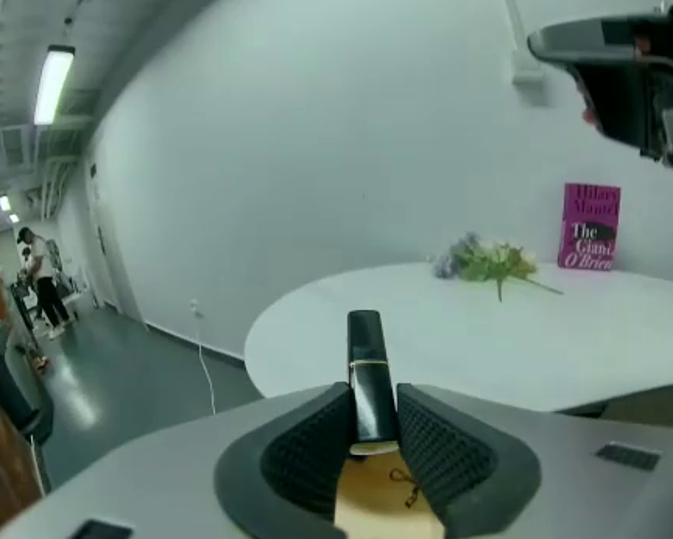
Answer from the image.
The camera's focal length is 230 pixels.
Input: In terms of depth, which comes first from the camera: the black makeup tube seen at (368, 382) or the white oval table seen at (493, 335)?
Output: black makeup tube
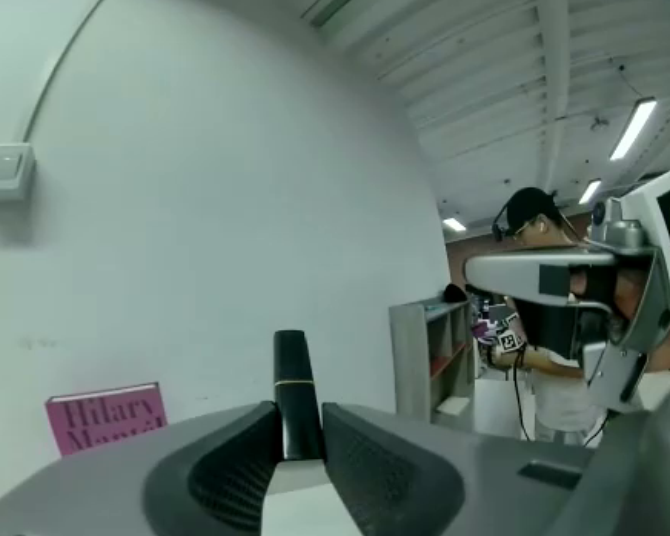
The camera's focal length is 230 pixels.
Input: In terms of depth, which comes first from the camera: the makeup seen at (295, 381) or the surface at (443, 169)?
Output: makeup seen at (295, 381)
